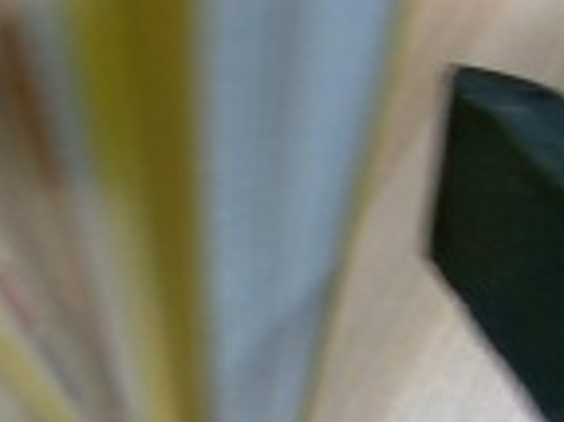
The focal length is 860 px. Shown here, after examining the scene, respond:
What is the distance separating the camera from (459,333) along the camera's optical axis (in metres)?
0.202

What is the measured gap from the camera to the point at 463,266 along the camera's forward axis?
0.335 feet

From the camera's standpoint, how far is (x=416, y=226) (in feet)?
0.717

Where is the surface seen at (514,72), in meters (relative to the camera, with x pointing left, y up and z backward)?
(-0.065, 0.040, -0.259)

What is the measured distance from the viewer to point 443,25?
26.9cm

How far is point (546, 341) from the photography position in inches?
3.46

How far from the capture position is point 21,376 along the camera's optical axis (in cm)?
16.7

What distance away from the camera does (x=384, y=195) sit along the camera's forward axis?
0.224m

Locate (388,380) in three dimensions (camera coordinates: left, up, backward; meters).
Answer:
(-0.022, -0.036, -0.192)

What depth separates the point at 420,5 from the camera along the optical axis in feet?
0.900

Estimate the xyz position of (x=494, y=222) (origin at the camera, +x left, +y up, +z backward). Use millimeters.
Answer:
(-22, -1, -94)

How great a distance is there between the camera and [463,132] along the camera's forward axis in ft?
0.325
